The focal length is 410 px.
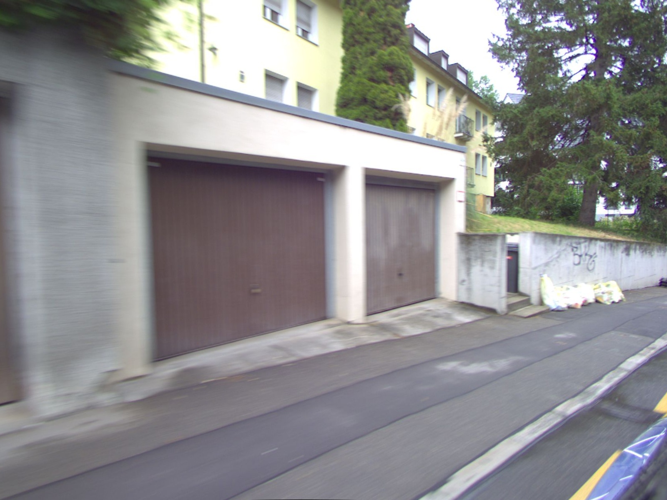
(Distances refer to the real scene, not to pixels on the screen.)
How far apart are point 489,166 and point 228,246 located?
29.1m

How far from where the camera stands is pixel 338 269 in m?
6.29

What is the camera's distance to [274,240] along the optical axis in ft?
17.8

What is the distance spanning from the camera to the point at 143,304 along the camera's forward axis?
13.7ft

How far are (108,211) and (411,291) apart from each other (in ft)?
18.6

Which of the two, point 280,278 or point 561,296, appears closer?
point 280,278

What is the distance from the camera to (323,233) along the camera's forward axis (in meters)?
6.13

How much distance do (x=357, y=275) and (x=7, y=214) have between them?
437cm

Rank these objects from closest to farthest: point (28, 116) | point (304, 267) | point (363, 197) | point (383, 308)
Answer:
point (28, 116) → point (304, 267) → point (363, 197) → point (383, 308)

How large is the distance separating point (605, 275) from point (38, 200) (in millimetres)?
13323

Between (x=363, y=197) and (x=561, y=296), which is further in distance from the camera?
(x=561, y=296)

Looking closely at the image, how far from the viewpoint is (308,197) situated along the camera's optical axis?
5858 millimetres

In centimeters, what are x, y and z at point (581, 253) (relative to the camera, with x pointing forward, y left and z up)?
(1087, -621, -9)

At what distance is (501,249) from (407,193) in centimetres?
205

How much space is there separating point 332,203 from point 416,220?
2301 mm

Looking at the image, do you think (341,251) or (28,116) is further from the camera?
(341,251)

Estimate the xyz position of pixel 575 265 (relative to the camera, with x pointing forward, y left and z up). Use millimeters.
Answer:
(10573, -5895, -350)

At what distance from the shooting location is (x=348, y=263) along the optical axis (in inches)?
243

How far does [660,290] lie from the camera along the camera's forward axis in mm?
13539

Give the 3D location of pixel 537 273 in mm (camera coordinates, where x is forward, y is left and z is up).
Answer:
(9093, -4290, -483)

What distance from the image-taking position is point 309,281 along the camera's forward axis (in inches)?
233

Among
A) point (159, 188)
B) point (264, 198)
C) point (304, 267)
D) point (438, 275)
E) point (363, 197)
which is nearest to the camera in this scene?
point (159, 188)

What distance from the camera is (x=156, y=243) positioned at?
14.1 feet
